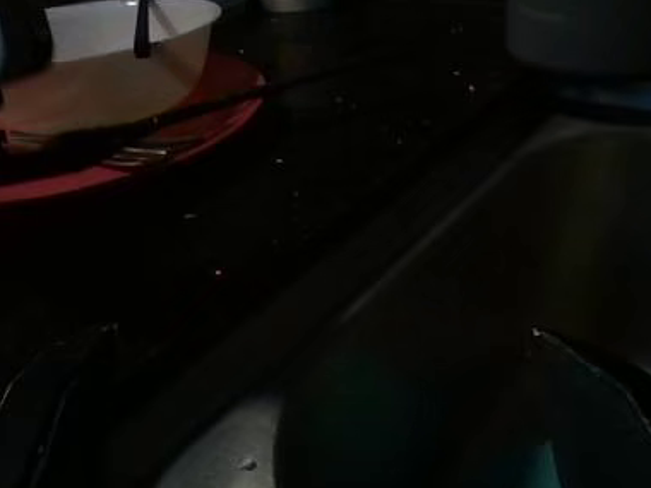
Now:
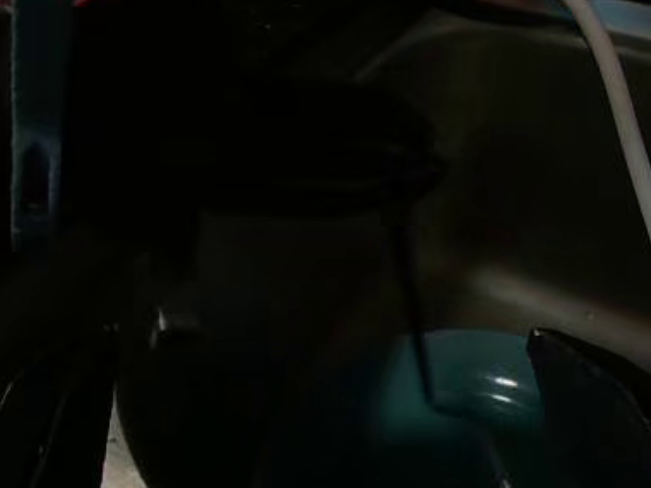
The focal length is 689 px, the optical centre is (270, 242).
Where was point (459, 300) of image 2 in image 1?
hidden
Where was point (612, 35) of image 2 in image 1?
out of view
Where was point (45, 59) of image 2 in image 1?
moved
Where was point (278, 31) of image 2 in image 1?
[409, 146]
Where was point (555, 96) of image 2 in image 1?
out of view
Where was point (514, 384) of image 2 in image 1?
out of view
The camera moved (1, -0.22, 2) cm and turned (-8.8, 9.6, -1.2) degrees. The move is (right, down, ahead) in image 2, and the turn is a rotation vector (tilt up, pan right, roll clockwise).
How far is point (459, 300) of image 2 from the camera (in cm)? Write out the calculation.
Match in image 1: hidden, so can't triangulate
Depth by eye: about 49.1 cm
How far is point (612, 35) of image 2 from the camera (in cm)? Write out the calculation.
Match in image 1: out of view, so can't triangulate
Depth by eye: about 39.0 cm
